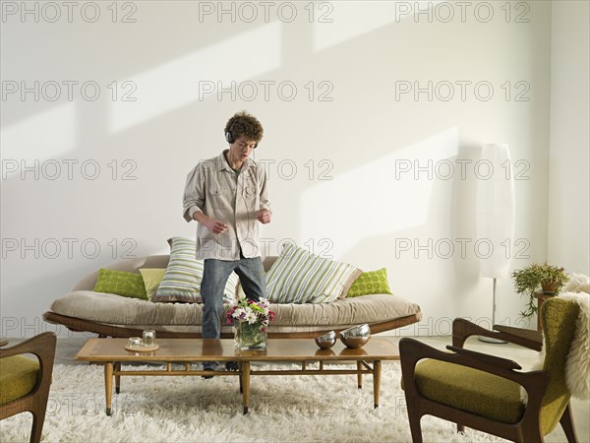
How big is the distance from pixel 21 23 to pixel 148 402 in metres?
3.57

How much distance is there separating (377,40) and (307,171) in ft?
4.23

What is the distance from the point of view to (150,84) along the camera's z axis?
225 inches

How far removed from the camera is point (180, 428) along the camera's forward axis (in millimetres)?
3244

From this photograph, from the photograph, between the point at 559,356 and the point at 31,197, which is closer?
the point at 559,356

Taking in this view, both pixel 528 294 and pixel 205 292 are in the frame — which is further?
pixel 528 294

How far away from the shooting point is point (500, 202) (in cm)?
570

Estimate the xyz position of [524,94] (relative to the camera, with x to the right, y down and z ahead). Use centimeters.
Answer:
(205, -113, 606)

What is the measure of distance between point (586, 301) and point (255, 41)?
157 inches

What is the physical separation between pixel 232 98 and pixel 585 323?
390 cm

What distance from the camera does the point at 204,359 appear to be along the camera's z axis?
344cm

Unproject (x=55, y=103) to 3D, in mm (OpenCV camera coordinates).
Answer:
(-1985, -974, 5637)

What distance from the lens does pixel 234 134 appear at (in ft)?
13.2

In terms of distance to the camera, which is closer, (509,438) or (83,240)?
(509,438)

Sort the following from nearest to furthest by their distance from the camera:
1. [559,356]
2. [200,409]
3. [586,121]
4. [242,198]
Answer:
[559,356] → [200,409] → [242,198] → [586,121]

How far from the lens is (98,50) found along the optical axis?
5668 millimetres

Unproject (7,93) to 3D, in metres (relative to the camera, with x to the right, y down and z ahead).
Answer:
(-2.37, -1.06, 5.59)

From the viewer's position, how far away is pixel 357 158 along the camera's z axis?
5914 millimetres

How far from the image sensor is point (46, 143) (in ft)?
18.5

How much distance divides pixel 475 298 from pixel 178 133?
2967mm

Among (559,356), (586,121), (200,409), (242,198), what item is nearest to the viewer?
(559,356)

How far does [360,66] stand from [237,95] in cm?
110

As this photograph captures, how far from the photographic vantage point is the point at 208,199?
164 inches
